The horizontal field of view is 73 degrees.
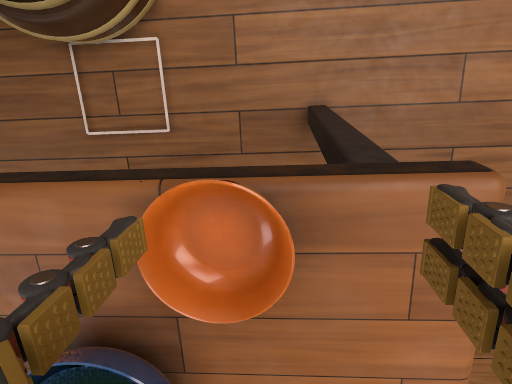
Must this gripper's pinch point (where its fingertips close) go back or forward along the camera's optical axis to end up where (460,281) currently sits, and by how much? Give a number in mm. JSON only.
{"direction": "back", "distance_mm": 37}

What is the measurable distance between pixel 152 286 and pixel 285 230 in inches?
3.91

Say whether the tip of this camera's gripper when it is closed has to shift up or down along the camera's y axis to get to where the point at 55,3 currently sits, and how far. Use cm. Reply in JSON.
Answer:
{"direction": "up", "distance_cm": 43.7}

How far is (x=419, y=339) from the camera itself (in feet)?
0.930

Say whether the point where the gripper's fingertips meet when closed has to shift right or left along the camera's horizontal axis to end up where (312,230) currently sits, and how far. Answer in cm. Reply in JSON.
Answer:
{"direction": "right", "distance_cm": 3.0}

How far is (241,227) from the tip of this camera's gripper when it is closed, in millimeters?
91

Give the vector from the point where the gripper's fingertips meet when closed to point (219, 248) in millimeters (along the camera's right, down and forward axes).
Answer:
(-39, 24, 95)

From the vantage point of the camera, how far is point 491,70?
0.957 m

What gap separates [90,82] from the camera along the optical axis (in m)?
1.049

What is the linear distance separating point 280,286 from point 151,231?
0.310 ft

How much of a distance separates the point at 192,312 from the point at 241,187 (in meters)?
0.100

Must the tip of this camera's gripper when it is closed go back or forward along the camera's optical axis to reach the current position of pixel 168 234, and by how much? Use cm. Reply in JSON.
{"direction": "forward", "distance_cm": 8.7}

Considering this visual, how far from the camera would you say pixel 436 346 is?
284 millimetres

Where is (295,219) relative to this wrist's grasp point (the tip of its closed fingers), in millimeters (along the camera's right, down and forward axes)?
(18, 1, 90)

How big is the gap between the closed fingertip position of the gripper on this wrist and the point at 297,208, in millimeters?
89

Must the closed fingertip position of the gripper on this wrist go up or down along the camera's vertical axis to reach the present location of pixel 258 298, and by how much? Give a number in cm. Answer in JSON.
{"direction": "down", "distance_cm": 5.6}

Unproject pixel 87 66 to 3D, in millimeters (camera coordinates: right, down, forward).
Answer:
(-500, -372, 1035)

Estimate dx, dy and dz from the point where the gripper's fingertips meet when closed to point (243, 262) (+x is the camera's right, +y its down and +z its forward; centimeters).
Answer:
(-2.1, 3.5, 9.7)

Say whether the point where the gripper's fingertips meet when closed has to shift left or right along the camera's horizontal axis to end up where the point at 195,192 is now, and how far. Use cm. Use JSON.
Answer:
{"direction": "left", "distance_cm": 5.4}

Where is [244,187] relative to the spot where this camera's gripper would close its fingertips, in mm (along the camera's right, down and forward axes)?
(-18, -22, 41)
